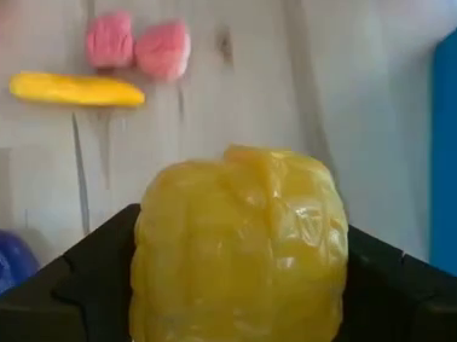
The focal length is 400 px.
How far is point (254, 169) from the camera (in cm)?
7.9
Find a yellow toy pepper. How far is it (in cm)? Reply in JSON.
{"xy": [239, 259], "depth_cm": 7.3}
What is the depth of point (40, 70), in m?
0.201
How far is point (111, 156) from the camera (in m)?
0.199
